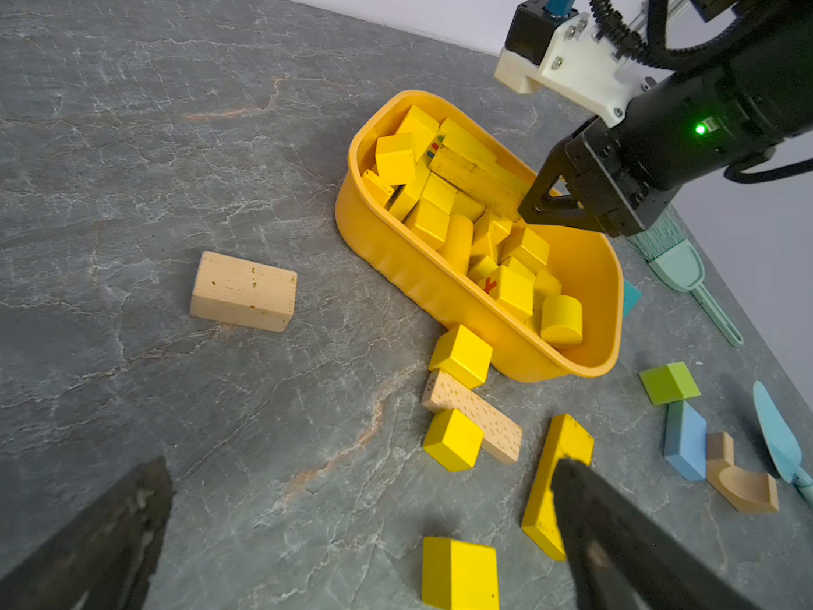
the yellow cube distance to camera (inches) ... 8.2
gripper lateral delta to the yellow cube (inches; use signs: + is left) ... -2.3
